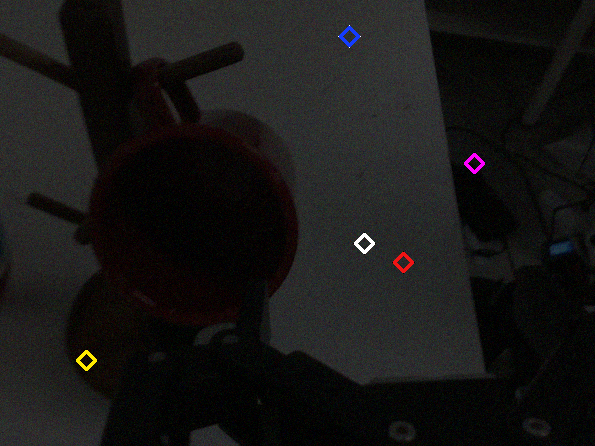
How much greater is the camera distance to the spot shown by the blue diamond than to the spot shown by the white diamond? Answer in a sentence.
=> Relative to the spot shown by the white diamond, the spot shown by the blue diamond is further back by 22.1 centimeters.
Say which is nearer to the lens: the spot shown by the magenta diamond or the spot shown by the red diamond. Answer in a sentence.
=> Of the spot shown by the magenta diamond and the spot shown by the red diamond, nearest the camera position is the spot shown by the red diamond.
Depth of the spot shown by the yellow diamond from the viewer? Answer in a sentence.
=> The depth of the spot shown by the yellow diamond is 43.5 centimeters.
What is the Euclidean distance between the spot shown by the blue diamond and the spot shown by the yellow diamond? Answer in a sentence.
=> The segment joining the spot shown by the blue diamond and the spot shown by the yellow diamond has a length of 57.3 centimeters.
